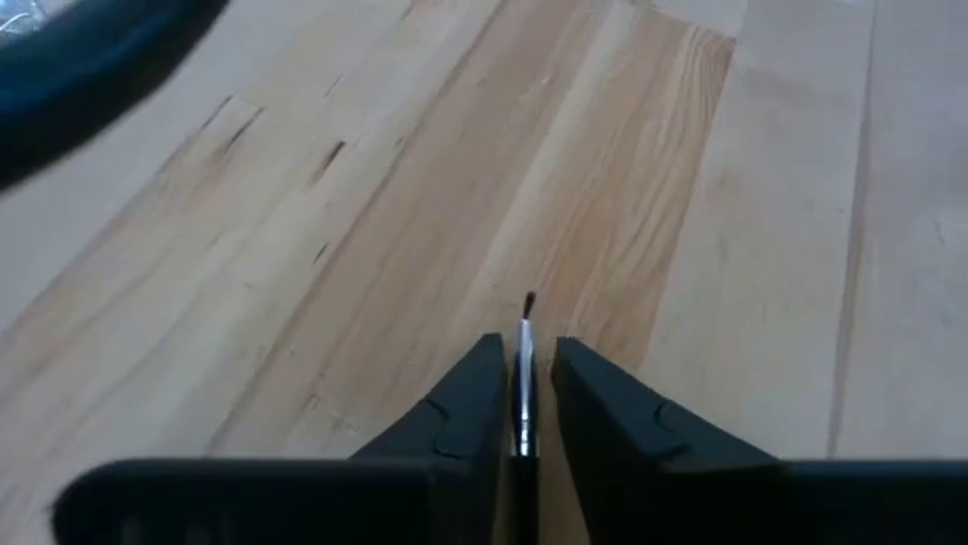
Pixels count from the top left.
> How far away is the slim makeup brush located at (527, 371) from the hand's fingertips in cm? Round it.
3 centimeters
